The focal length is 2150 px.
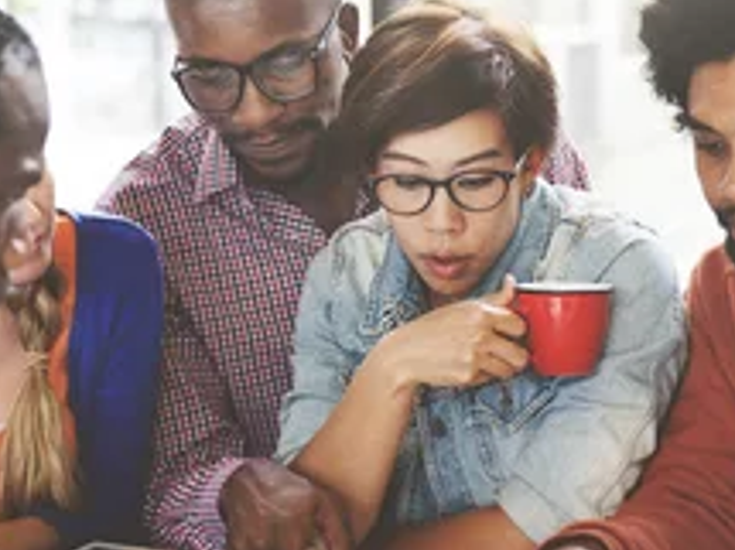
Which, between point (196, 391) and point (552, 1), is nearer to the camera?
point (196, 391)

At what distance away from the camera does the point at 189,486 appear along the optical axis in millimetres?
2656

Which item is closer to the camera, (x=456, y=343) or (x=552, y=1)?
(x=456, y=343)

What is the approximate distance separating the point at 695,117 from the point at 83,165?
2.43 metres

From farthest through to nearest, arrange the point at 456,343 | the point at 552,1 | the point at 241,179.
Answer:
the point at 552,1 → the point at 241,179 → the point at 456,343

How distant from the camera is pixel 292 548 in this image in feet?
7.92

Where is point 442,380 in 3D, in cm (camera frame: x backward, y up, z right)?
(-248, -12, 9)

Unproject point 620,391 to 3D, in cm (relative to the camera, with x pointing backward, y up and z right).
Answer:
(-256, -14, 30)

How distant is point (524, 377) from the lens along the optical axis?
262 cm

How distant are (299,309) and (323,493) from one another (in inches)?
15.5

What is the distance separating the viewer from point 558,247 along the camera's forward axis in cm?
268

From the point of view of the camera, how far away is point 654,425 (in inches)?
101

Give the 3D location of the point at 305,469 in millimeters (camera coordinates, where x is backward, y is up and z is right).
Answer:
(-2605, -233, -73)

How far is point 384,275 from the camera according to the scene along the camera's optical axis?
2715 millimetres

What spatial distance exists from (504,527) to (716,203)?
0.46 m

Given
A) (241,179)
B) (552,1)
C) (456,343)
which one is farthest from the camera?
(552,1)

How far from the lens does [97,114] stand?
4.74 metres

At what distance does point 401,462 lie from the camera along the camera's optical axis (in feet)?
8.88

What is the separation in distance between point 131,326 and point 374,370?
15.7 inches

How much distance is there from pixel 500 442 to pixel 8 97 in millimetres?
985

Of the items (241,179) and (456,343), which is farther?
(241,179)

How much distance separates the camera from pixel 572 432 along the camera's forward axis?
254cm

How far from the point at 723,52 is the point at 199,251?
0.89 metres
